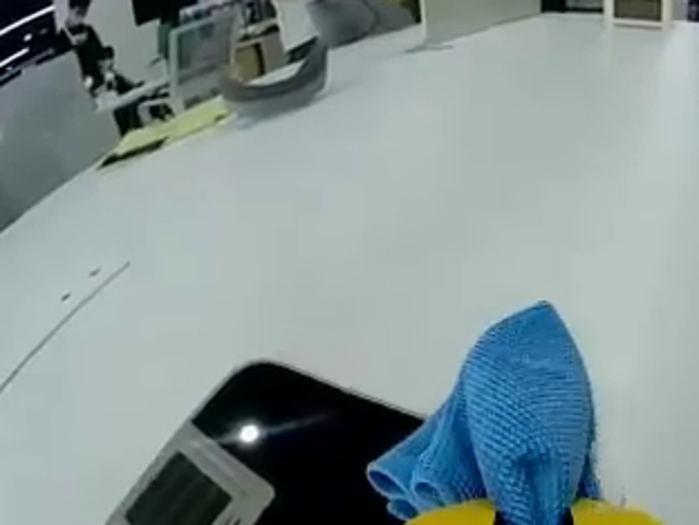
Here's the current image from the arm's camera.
Between the spot at [321, 380] and the spot at [220, 496], the nearer to the camera turns out to be the spot at [220, 496].
Of the two, the spot at [507, 117] and the spot at [343, 133], the one nearest the camera is the spot at [507, 117].
Between the spot at [583, 413] and the spot at [411, 57], the one that comes first in depth is the spot at [583, 413].
